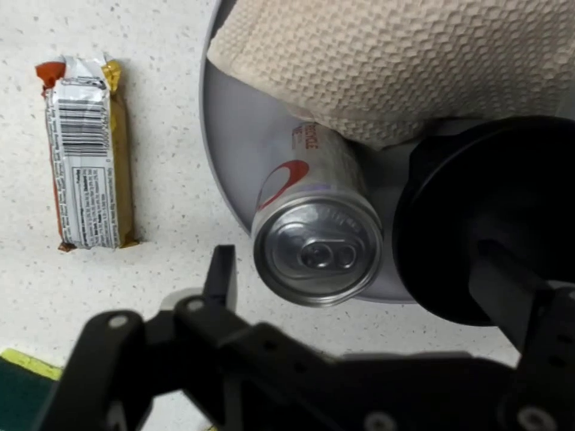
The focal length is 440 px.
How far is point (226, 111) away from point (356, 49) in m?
0.09

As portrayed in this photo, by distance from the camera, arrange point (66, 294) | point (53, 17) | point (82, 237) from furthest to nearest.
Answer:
1. point (66, 294)
2. point (82, 237)
3. point (53, 17)

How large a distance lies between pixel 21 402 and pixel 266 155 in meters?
0.28

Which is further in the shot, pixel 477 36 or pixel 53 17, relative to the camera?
pixel 53 17

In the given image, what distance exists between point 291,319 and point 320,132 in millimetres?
150

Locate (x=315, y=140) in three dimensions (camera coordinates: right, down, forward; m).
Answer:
(0.015, -0.041, 0.237)

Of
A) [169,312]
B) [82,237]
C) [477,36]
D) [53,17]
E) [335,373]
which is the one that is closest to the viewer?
[335,373]

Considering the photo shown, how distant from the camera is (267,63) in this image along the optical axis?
0.21m

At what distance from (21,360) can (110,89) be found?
22.8 cm

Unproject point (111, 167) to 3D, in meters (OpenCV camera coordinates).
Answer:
(-0.104, -0.029, 0.256)

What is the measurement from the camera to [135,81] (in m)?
0.25

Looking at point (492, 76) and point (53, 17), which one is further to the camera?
point (53, 17)

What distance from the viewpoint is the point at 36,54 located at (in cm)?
24.6

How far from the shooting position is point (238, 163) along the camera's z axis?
0.27 m

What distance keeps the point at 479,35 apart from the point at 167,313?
168 mm

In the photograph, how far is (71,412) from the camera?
0.08 metres

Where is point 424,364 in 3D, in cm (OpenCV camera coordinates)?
(3.0, 3.3, 9.7)

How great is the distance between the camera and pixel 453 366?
9.6 cm

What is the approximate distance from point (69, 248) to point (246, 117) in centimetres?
14.1

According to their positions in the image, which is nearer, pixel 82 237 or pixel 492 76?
pixel 492 76

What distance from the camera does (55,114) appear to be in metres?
0.24

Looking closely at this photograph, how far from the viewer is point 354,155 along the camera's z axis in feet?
0.81

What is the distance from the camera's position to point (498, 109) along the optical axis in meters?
0.24
